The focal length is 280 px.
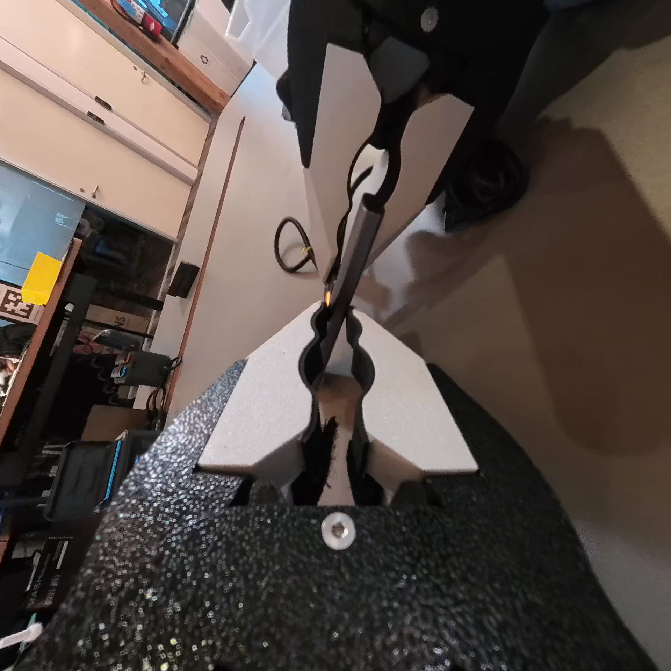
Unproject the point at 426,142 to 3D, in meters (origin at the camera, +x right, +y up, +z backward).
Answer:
(0.040, 0.085, -0.123)

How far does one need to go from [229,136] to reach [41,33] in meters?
4.76

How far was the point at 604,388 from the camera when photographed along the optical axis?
0.331 feet

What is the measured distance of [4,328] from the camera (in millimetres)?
1592

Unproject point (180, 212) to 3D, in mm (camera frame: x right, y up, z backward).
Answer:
(-2153, 1706, -3910)

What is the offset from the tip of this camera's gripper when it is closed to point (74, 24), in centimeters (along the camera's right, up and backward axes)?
(-300.6, 357.1, -309.2)

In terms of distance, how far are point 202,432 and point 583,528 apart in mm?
126

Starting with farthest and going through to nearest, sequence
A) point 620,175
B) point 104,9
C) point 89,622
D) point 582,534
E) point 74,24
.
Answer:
point 74,24, point 104,9, point 620,175, point 582,534, point 89,622

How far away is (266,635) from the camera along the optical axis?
3.9 cm

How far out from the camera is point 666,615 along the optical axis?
79 millimetres

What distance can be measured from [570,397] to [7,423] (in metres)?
1.68

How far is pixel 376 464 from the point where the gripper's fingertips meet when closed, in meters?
0.10

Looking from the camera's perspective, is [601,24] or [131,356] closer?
[601,24]

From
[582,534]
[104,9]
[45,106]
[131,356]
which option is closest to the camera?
[582,534]

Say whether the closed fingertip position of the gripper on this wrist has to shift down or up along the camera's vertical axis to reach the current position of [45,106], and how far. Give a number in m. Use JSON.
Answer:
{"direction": "up", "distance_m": 2.422}

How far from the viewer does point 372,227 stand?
11.1cm

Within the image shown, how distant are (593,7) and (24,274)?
4124 mm

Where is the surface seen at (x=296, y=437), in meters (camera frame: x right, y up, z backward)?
(-0.010, -0.025, -0.070)

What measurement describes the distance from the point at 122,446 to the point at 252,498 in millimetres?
337

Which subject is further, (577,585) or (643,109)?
(643,109)

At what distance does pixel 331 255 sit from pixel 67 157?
14.989 ft

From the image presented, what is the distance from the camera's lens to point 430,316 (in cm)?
15.5

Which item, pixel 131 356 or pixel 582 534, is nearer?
pixel 582 534

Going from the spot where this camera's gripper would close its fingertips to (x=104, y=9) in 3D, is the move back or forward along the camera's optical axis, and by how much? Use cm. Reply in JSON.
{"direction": "forward", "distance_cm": 217.9}

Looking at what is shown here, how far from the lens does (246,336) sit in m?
0.29

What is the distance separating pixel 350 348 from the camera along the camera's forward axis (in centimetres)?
18.9

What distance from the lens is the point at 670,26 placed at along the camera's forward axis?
11.7cm
